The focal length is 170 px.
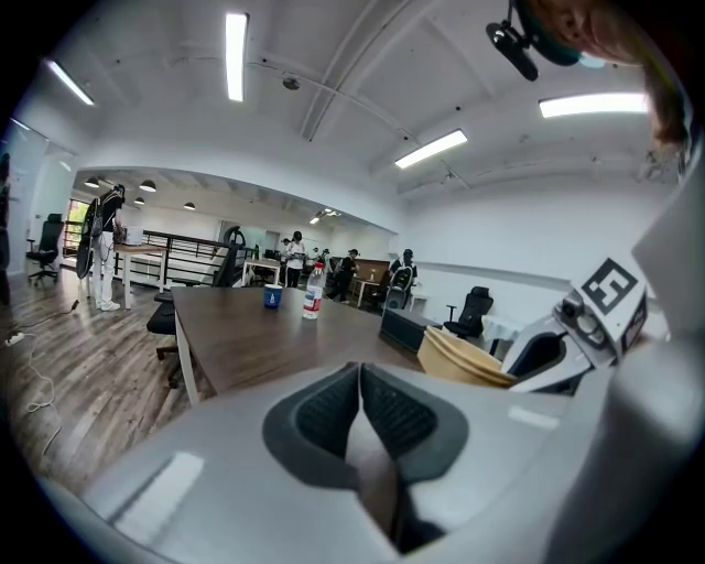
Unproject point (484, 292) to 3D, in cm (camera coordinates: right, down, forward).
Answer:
(211.3, 18.6, 234.9)

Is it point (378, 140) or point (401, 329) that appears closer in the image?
point (401, 329)

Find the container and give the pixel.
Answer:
(464, 357)

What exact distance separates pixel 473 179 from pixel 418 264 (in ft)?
7.157

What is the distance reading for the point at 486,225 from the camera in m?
2.476

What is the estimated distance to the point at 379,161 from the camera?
319.6 centimetres

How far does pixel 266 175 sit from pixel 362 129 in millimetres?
1938

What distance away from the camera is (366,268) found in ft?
16.629

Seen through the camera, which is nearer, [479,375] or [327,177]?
[479,375]

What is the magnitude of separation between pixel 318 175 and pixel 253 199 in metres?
2.971

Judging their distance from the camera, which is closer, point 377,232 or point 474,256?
point 474,256

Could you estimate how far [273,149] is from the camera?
2.451m

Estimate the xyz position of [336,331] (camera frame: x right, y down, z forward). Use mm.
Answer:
(-73, 185, 597)

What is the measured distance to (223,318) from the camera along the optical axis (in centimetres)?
44.5

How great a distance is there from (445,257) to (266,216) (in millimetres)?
5249

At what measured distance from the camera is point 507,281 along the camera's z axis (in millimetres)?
2163

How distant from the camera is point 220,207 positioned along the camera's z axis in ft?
13.312

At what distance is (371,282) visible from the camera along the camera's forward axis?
4.503 metres
